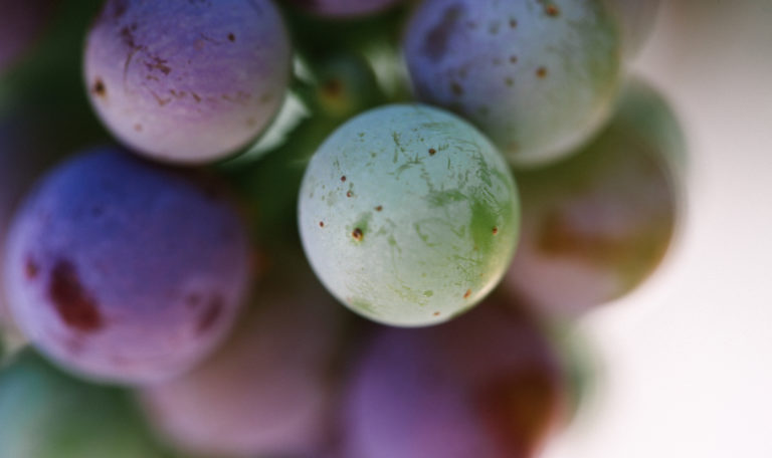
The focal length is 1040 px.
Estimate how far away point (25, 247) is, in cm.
6.6
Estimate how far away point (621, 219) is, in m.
0.071
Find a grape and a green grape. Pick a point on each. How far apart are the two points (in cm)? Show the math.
Grape: pixel (126, 267), depth ~ 6.4 cm
Green grape: pixel (409, 215), depth ~ 5.2 cm
Difference in the image plane ~ 1.7 cm
Depth difference = 6.4 - 5.2 = 1.2 cm
Total distance = sqrt(difference in the image plane**2 + depth difference**2) = sqrt(1.7**2 + 1.2**2) = 2.1 cm
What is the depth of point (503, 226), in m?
0.054
